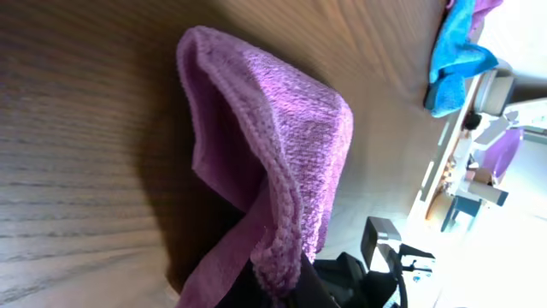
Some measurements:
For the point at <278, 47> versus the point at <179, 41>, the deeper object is the point at <278, 47>.
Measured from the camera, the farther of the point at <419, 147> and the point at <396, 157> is the point at <419, 147>.
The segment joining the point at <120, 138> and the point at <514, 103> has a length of 158 cm.
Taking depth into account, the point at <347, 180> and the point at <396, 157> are 21 cm apart.
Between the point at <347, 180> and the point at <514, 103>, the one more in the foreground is the point at <347, 180>.
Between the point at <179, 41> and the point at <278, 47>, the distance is 8 cm.
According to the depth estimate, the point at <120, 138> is 13 cm from the camera.
